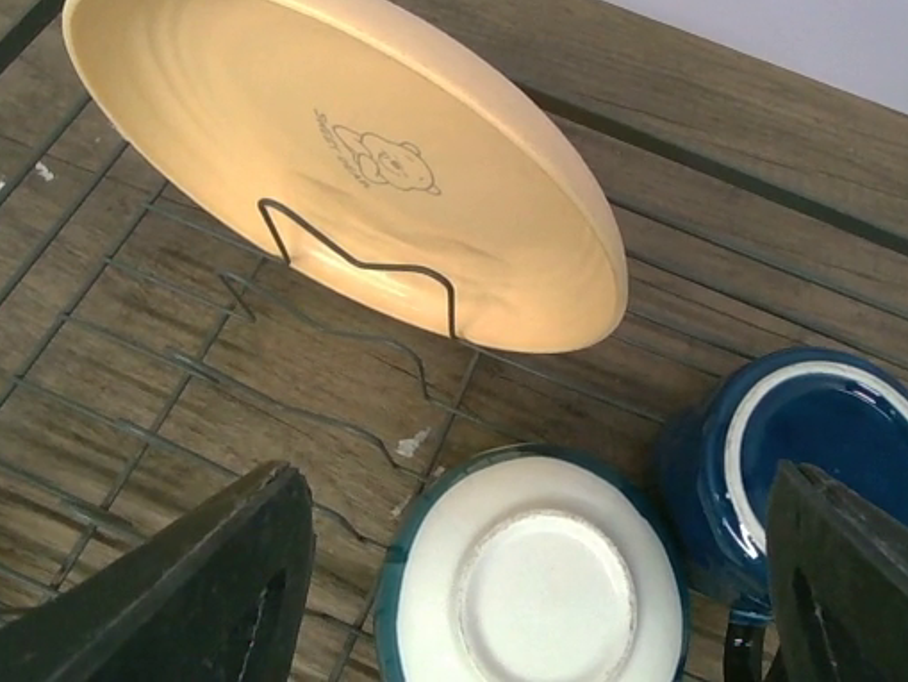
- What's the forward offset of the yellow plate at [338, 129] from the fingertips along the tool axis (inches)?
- Roughly 6.7 inches ahead of the tips.
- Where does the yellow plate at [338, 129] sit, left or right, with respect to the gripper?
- Going by the photo, left.
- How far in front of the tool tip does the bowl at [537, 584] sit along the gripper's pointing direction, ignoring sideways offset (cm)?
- 7.8 centimeters more.
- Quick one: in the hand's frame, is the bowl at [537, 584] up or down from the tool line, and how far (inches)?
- It's 4.4 inches down in the gripper's frame.
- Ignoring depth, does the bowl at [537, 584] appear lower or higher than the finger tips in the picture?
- The bowl at [537, 584] is lower in the picture.
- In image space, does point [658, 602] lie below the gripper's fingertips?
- Yes.
